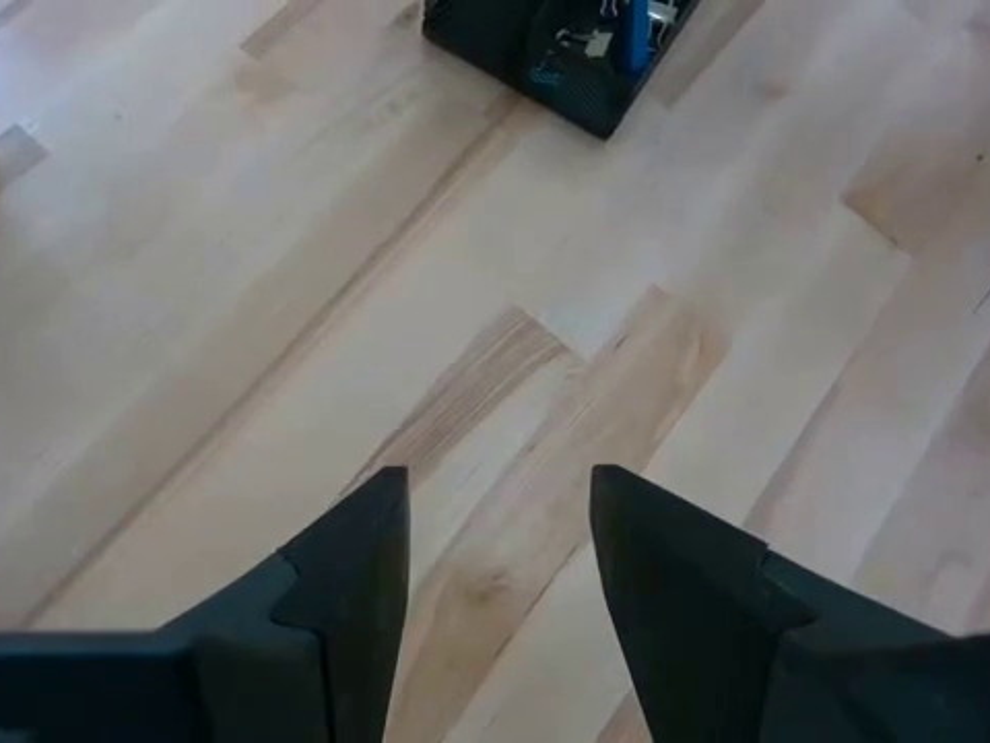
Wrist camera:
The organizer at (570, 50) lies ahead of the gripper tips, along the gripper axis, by 25.1 centimetres.
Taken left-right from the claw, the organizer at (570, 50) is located 5.0 centimetres right.
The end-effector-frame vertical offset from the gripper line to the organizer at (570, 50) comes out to 9.4 centimetres up.
